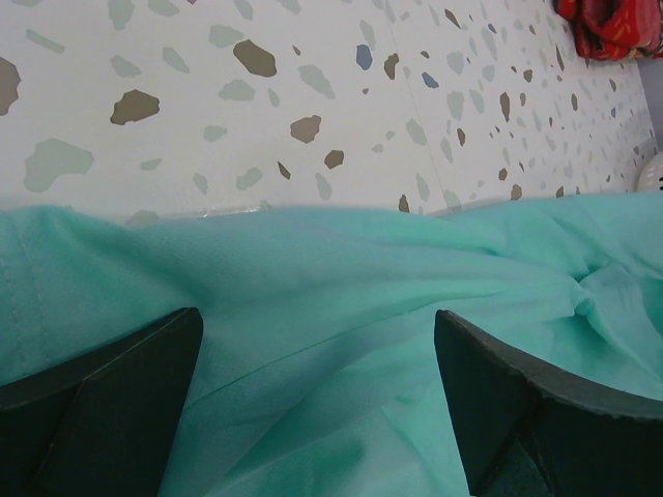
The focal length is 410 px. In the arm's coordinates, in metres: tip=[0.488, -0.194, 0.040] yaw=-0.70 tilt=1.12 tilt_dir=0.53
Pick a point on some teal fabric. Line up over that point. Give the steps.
Teal fabric: at (316, 399)
Spot straight below the gripper: (285, 319)
Offset right in the image ~ 0.016 m
Offset up in the image ~ -0.033 m
Image right, in the arm's axes = (cos(yaw), sin(yaw)) = (cos(-0.70), sin(-0.70)) = (0.765, -0.644)
Image up, in the arm's axes = (-sin(yaw), cos(yaw)) = (0.644, 0.765)
Move = offset right * image right + offset up * image up = 0.016 * (0.765, -0.644) + (-0.033) * (0.644, 0.765) = (-0.009, -0.036) m
Target = tip + move = (0.488, -0.194) + (-0.009, -0.036) = (0.479, -0.230) m
Length of the move = sqrt((-0.009)**2 + (-0.036)**2) = 0.037 m
Lined up to begin with (within 0.02 m)? 0.037 >= 0.02, so no
